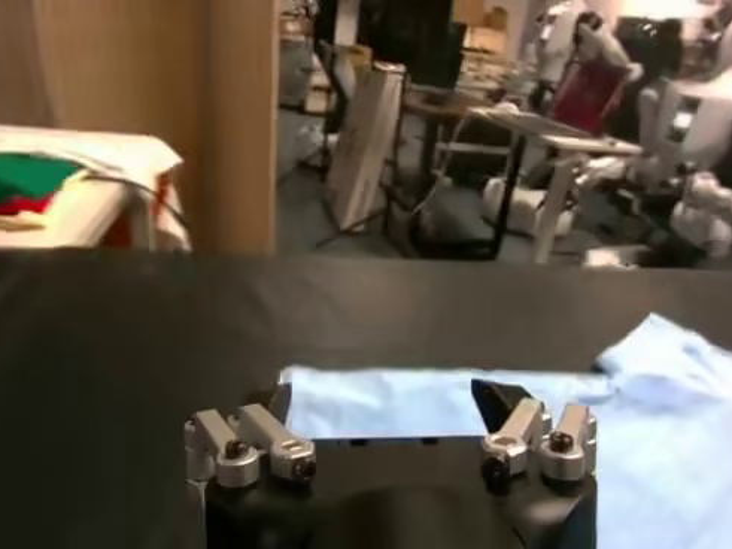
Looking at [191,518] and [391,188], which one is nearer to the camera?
[191,518]

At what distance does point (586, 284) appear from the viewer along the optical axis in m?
0.644

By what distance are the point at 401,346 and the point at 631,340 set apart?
0.836 ft

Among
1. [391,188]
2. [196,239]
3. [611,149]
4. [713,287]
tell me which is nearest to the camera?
[713,287]

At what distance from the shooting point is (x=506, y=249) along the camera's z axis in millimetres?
2870

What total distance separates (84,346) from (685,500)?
48.5 centimetres

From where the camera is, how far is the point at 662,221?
202.9cm

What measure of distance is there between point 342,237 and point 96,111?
1.429 m

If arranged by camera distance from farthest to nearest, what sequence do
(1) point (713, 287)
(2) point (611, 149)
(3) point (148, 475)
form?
(2) point (611, 149) → (1) point (713, 287) → (3) point (148, 475)

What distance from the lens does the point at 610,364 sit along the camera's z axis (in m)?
0.477

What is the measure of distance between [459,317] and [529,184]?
2981mm

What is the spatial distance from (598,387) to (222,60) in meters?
1.575

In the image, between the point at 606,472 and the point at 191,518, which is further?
the point at 606,472

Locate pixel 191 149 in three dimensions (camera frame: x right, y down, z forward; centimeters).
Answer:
(-65.8, -46.9, 184.1)

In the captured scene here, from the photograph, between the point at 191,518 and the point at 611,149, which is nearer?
the point at 191,518

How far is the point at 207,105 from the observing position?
5.881 ft

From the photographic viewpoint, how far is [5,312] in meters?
0.447

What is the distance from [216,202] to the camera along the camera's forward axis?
192.9 centimetres

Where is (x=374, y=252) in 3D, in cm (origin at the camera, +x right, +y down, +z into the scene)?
(4.6, -11.5, 261.2)

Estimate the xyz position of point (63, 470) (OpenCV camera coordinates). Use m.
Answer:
(-0.195, 0.126, 0.312)

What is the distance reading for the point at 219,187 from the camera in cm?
188.4

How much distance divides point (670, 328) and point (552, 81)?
2688 millimetres

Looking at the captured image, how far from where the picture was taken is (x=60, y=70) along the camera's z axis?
146.2cm
